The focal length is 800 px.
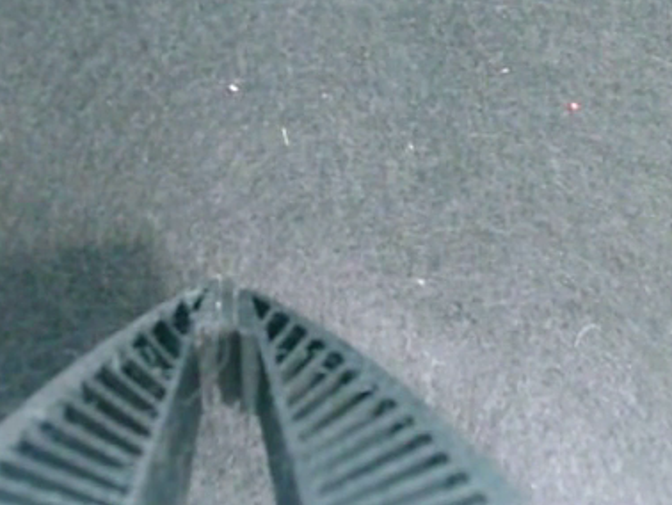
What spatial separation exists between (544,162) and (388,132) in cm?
3.4

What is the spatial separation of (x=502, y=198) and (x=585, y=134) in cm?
2.4

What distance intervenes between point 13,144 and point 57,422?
0.205ft

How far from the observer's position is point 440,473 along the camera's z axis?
0.302 feet

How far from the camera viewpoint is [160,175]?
0.144 meters

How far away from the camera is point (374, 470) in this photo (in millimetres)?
93

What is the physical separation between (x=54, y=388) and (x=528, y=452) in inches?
3.72

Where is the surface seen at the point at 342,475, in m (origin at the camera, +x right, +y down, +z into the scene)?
(0.001, 0.025, 0.092)

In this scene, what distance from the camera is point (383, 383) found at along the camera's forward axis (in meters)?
0.105

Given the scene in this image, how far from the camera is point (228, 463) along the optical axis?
143mm

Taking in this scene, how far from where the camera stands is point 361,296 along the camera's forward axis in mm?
152

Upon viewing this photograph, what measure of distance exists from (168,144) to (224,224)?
0.71 inches

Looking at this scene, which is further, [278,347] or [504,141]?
[504,141]

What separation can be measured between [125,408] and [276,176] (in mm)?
62

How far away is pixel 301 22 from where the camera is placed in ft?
0.504

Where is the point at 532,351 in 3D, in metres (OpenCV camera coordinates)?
(0.038, 0.019, 0.160)

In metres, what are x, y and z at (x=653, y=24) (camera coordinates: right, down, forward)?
(0.069, -0.050, 0.175)

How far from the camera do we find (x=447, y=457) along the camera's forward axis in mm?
94

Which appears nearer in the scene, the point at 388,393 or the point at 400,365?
the point at 388,393

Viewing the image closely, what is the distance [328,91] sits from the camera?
0.154 meters
